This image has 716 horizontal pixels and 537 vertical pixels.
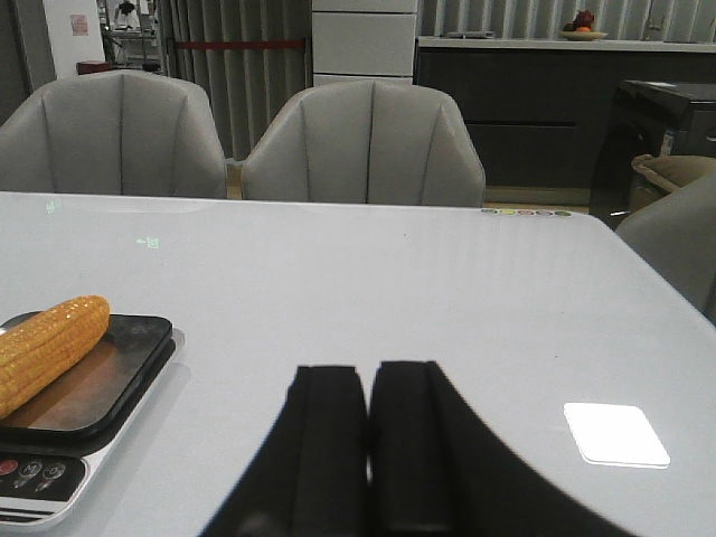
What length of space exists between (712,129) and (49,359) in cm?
176.1

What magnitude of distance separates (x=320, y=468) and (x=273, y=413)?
1.125 ft

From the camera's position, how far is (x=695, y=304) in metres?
0.760

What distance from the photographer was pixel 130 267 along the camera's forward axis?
0.647m

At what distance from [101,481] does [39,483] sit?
39 millimetres

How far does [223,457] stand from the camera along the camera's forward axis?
0.366m

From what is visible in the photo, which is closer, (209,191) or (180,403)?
(180,403)

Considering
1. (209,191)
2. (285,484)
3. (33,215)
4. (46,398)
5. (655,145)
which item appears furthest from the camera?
(655,145)

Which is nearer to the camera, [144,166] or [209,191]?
[209,191]

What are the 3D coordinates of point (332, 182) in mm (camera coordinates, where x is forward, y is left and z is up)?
(1161, 46, 153)

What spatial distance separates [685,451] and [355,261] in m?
0.392

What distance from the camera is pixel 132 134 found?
1.170 m

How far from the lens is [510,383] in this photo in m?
0.450

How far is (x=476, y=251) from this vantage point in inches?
27.96

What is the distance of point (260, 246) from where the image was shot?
71.2 centimetres

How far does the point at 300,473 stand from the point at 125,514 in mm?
298

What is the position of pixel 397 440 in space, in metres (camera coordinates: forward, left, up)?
(0.091, -0.007, -0.030)

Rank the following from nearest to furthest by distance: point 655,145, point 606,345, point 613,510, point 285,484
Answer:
point 285,484 < point 613,510 < point 606,345 < point 655,145

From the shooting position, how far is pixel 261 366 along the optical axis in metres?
0.464

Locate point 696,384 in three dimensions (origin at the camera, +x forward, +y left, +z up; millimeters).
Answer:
(454, -279, -105)

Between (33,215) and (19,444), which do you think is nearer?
(19,444)

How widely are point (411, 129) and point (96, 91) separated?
0.661 m

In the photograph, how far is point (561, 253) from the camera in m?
0.706
